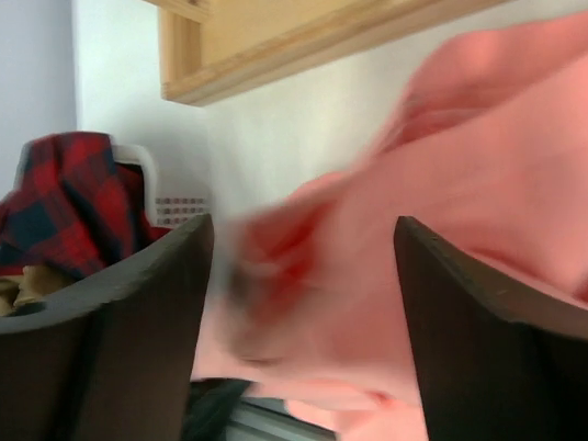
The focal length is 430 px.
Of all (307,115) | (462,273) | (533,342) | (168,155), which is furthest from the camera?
(168,155)

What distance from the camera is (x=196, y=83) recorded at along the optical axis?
1.488 feet

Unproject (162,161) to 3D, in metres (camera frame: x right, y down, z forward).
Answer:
(-0.183, -0.087, 0.590)

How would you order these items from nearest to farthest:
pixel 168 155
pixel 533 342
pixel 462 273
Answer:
pixel 533 342 → pixel 462 273 → pixel 168 155

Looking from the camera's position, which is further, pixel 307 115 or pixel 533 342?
pixel 307 115

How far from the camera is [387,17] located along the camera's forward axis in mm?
315

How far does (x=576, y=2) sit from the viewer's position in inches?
10.61

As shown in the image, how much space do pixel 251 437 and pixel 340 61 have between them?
0.415m

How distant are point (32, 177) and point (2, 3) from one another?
0.489 m

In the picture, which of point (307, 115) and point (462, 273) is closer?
point (462, 273)

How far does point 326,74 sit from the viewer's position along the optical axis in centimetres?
40.8

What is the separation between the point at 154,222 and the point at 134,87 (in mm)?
343

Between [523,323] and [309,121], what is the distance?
0.382 m

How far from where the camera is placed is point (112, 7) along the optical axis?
0.695m

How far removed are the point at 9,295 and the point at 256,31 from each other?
0.391 meters

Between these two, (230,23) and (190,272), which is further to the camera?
(230,23)

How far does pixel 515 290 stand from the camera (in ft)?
0.289

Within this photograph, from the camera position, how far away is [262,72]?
1.392ft

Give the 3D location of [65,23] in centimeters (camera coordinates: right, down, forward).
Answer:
(-42.9, -37.1, 78.3)

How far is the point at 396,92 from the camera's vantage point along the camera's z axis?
363mm

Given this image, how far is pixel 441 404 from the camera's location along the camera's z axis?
0.105 meters

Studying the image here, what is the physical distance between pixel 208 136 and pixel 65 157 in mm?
168

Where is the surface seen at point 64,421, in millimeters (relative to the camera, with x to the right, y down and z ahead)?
(-35, 31, 65)
